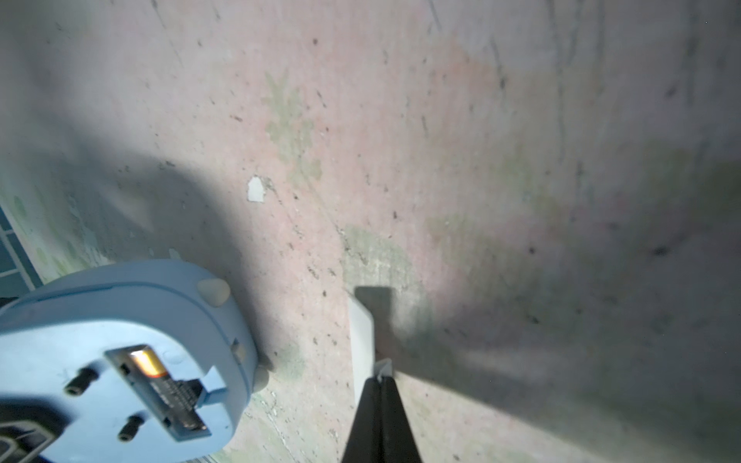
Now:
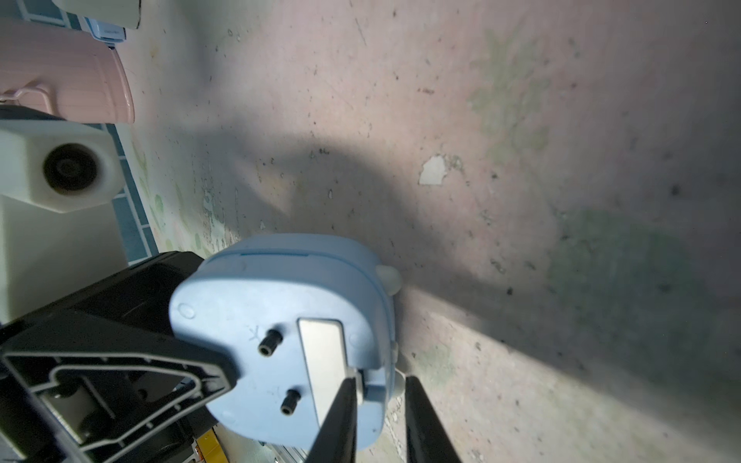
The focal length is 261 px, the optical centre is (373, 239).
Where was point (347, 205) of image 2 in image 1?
[200, 218]
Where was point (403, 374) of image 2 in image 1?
[270, 372]
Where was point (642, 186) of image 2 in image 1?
[378, 211]
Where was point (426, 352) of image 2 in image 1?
[283, 350]
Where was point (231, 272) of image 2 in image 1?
moved
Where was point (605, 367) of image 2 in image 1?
[387, 349]
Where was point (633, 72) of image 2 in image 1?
[357, 124]
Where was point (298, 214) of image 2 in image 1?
[162, 225]
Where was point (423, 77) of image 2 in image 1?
[232, 105]
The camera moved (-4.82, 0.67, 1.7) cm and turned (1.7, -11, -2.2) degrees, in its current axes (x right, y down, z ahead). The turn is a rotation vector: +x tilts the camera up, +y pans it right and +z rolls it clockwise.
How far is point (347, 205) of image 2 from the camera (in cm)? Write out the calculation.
Same point in image 1: (200, 218)
Lens distortion: small
Corrected for the turn = (200, 218) rotated by (-1.7, 11, 2.2) degrees = (266, 222)
Parallax in x = 266 - 347 = -81 px
Pixels from centre = 266 - 373 = -107 px
Depth = (focal length × move right - pixels from centre × move ahead) / parallax = (261 × (-4.82) - (-107) × 1.7) / (-81) = (-1258.02 - (-181.9)) / (-81) = -1076.12 / (-81) = 13.3 cm
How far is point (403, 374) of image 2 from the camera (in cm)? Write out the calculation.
Same point in image 1: (270, 372)
Lens distortion: small, but non-square pixels can throw off triangulation
Depth ≈ 14.2 cm
